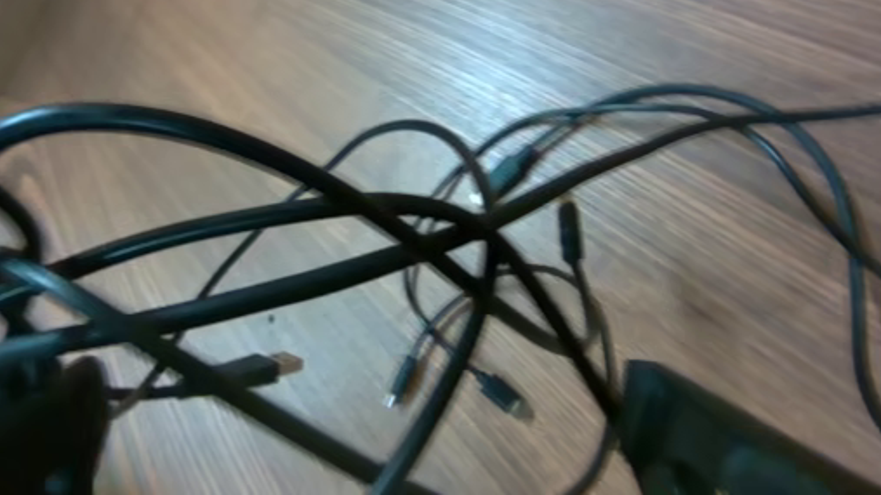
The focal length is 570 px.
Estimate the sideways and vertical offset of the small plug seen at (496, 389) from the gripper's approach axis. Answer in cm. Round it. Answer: 6 centimeters right; 13 centimeters down
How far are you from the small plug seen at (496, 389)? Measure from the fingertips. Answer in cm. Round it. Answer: 19 centimeters
